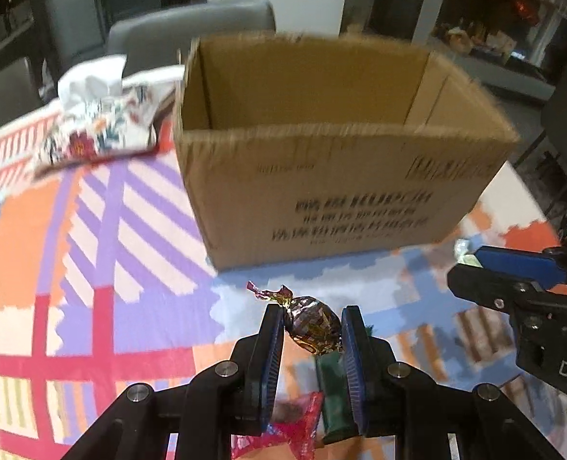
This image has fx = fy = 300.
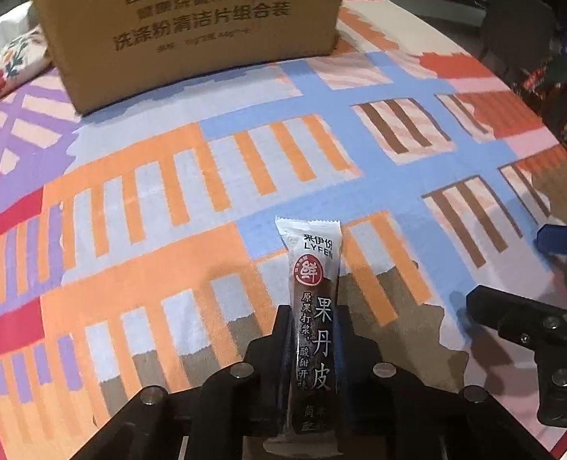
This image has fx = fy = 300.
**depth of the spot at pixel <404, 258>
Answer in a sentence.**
The spot at pixel <404, 258> has a depth from the camera of 146 mm.

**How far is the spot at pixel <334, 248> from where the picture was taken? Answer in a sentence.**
The distance from the camera to the spot at pixel <334, 248> is 132 mm.

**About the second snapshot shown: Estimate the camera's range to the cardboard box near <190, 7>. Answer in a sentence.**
In camera coordinates, the cardboard box near <190, 7> has a depth of 161 mm.

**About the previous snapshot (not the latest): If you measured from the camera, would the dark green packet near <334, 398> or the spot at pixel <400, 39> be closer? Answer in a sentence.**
Weighing the dark green packet near <334, 398> against the spot at pixel <400, 39> for camera distance, the nearer is the dark green packet near <334, 398>.

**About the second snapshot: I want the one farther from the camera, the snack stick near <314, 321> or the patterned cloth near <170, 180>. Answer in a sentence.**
Looking at the snack stick near <314, 321> and the patterned cloth near <170, 180>, the one further back is the patterned cloth.

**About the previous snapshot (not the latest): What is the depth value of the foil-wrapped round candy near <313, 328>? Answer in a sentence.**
The camera is separated from the foil-wrapped round candy near <313, 328> by 124 mm.

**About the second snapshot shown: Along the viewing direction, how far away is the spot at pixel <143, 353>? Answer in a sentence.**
The camera sees the spot at pixel <143, 353> at a depth of 120 mm.

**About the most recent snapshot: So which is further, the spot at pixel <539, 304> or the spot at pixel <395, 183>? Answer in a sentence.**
Comparing the spot at pixel <395, 183> and the spot at pixel <539, 304>, the more distant object is the spot at pixel <395, 183>.

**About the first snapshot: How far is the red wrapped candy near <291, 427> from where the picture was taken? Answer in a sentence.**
The range from the camera to the red wrapped candy near <291, 427> is 168 mm.

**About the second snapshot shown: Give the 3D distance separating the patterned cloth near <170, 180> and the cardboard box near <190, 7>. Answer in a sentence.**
The vector from the patterned cloth near <170, 180> to the cardboard box near <190, 7> has a length of 129 mm.

